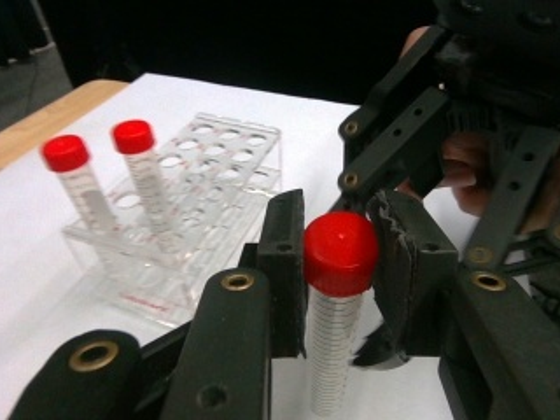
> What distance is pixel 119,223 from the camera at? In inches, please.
9.3
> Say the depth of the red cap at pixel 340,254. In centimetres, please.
8.4
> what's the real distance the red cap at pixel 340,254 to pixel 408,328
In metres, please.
0.021
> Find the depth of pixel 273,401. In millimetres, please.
222
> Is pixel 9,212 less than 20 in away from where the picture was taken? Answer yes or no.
Yes.
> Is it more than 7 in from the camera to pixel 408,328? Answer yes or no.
No.
